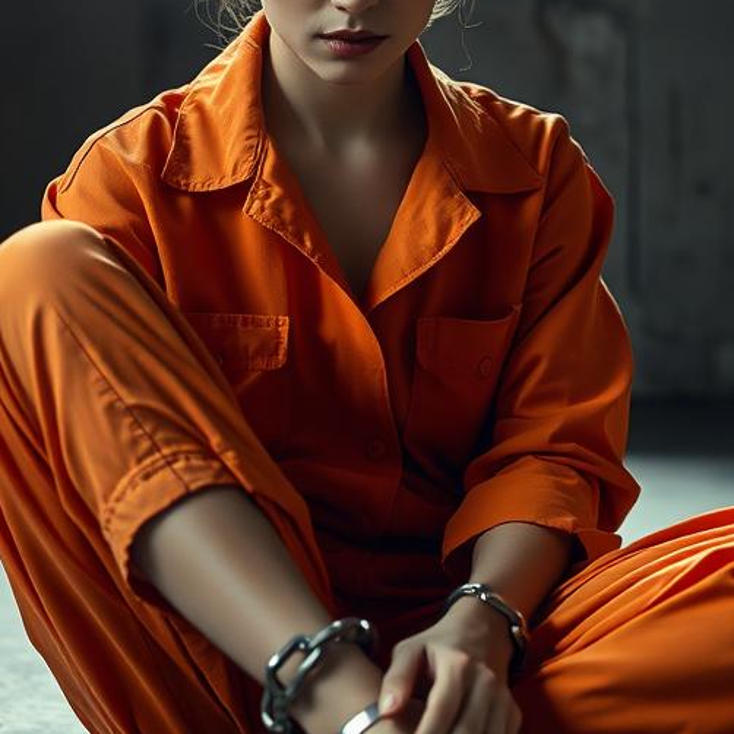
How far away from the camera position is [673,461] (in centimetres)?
388

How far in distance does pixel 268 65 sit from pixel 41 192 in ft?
8.21

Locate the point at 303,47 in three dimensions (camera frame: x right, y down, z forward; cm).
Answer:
(-6, -31, 188)

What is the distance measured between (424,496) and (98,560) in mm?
351

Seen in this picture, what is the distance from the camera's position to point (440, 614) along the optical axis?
1.88 meters

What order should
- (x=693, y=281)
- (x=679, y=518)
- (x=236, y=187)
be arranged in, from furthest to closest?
(x=693, y=281)
(x=679, y=518)
(x=236, y=187)

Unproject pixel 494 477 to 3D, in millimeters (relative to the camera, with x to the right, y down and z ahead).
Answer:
(124, 107, 1899)

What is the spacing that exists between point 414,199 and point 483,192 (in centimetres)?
7

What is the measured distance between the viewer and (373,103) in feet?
6.64

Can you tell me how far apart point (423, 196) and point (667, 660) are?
1.74 ft

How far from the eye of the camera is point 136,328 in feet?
5.57

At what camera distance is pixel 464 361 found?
6.37 feet

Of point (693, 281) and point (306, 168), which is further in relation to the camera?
point (693, 281)

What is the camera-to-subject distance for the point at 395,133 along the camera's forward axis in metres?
2.03

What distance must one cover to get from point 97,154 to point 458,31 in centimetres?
251

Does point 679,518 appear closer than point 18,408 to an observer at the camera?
No

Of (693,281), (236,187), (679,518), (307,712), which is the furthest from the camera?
(693,281)

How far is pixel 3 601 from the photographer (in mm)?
2893

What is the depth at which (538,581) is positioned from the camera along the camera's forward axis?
1822mm

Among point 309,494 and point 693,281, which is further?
point 693,281

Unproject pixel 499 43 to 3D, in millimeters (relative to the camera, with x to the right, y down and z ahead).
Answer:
(299, -731, 4373)

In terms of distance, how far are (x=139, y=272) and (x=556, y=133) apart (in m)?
0.52

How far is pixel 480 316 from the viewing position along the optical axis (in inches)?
78.2
